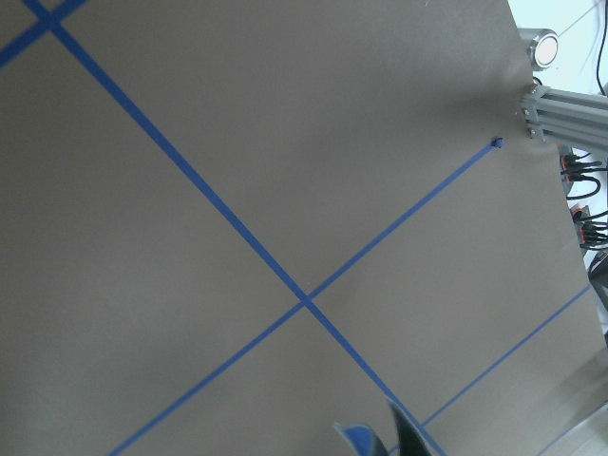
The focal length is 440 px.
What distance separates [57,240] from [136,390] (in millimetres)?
212

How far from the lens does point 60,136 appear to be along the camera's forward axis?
390 millimetres

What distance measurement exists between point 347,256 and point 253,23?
11.53 inches

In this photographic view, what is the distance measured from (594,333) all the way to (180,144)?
878mm

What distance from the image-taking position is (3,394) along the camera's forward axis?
467mm

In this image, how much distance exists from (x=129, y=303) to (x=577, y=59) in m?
0.764

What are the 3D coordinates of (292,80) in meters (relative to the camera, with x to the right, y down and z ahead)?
(-0.013, -0.152, 0.448)

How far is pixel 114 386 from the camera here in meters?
0.513

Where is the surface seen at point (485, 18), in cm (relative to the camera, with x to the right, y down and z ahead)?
(20.7, -24.2, 50.2)

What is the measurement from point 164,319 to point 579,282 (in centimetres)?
70.8

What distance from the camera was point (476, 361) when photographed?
0.764 meters

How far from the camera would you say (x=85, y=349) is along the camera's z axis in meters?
0.481

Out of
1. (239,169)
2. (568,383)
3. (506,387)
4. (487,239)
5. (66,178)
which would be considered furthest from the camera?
(568,383)

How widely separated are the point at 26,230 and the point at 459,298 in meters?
0.575

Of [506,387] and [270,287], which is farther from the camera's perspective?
[506,387]

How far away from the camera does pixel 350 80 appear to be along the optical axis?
47.1cm

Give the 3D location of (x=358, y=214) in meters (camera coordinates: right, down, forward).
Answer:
(0.067, -0.020, 0.545)

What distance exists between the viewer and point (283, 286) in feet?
1.794

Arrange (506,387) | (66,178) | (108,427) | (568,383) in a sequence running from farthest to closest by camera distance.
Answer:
(568,383), (506,387), (108,427), (66,178)

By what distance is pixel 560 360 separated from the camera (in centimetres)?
87.1

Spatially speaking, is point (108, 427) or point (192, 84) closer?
point (192, 84)

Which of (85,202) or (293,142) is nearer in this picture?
(85,202)

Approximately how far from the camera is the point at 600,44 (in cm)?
72.0
